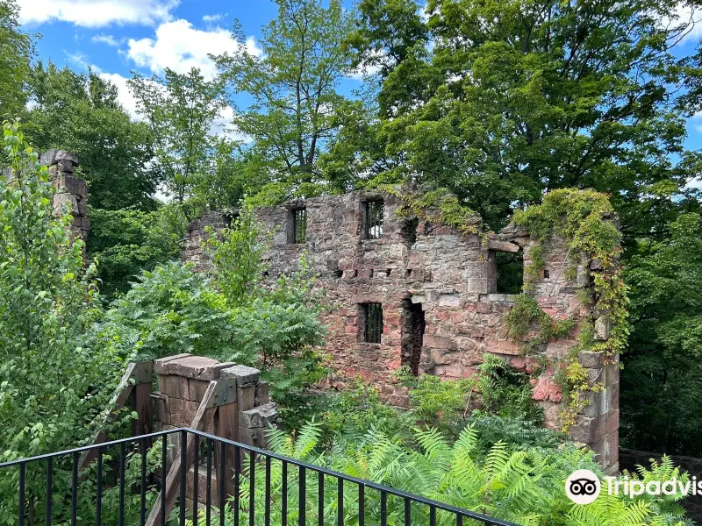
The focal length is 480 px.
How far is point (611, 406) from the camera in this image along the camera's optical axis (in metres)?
7.51

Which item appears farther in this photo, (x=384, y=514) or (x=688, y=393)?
(x=688, y=393)

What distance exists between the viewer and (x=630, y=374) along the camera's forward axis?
39.4ft

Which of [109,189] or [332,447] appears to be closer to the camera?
[332,447]

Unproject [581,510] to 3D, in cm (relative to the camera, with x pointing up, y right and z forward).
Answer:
(-186, 173, 352)

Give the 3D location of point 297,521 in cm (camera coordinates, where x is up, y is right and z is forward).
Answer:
(-180, -37, 333)

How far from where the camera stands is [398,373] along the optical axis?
9223mm

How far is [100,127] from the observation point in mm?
19222

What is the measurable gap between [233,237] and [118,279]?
400 inches

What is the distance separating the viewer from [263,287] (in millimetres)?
12070

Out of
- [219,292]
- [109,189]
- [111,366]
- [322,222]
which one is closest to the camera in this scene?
[111,366]

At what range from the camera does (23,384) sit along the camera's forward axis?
4.14m

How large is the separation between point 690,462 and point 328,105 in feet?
54.6

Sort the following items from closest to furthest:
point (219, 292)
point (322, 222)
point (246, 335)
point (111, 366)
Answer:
point (111, 366) < point (246, 335) < point (219, 292) < point (322, 222)

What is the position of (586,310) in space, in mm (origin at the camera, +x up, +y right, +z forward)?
(-748, 3689, 7335)

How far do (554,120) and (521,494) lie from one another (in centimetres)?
1113

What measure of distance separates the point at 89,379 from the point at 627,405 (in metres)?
13.2

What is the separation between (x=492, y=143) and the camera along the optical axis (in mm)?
11579

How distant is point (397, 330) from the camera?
9.95m

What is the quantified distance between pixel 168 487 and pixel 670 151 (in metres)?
13.1

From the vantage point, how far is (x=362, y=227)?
10770 mm

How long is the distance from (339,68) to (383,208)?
11.7 m

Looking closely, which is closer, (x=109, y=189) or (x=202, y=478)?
(x=202, y=478)
